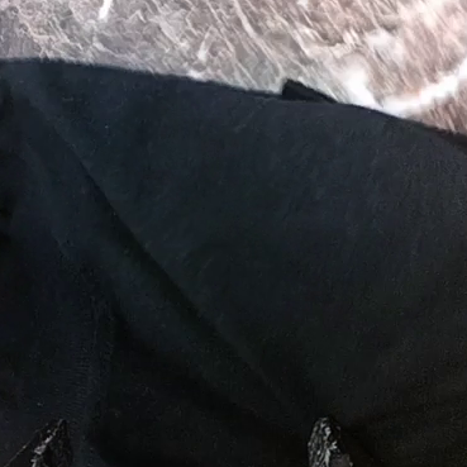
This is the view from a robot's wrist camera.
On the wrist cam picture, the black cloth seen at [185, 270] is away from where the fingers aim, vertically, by 23 millimeters up.
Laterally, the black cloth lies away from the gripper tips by 2 millimeters to the left.
